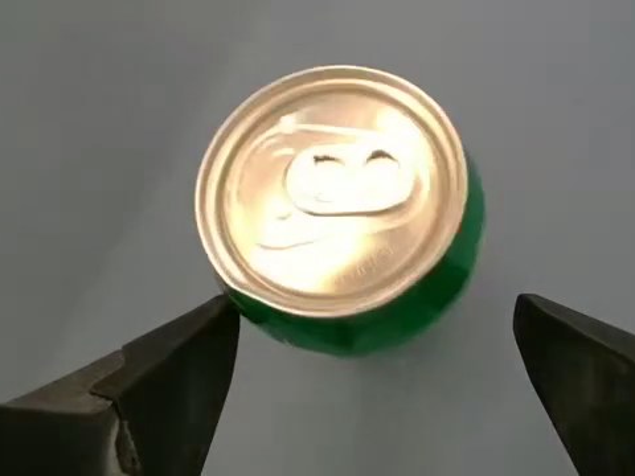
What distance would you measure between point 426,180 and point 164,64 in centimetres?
23.1

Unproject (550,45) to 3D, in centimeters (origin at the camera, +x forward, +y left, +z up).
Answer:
(21.9, -12.3, 10.2)

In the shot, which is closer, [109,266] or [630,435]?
[630,435]

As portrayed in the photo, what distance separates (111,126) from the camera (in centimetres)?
25.5

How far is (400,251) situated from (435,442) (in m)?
0.12

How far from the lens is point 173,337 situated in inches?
3.20

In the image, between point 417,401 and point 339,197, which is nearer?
point 339,197

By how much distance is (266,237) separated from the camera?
0.09 meters

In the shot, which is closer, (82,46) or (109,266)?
(109,266)

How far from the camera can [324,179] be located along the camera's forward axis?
0.288 feet

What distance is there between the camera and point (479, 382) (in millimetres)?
175

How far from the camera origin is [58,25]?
290 mm

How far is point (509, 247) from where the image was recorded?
190 mm

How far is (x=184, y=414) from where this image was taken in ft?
0.26

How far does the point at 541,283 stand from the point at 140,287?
19.0 cm

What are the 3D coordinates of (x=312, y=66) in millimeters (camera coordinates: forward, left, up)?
(242, 2, 96)

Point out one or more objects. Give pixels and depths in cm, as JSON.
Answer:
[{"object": "green can", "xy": [341, 210], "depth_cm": 8.5}]

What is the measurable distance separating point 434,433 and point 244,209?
0.14m
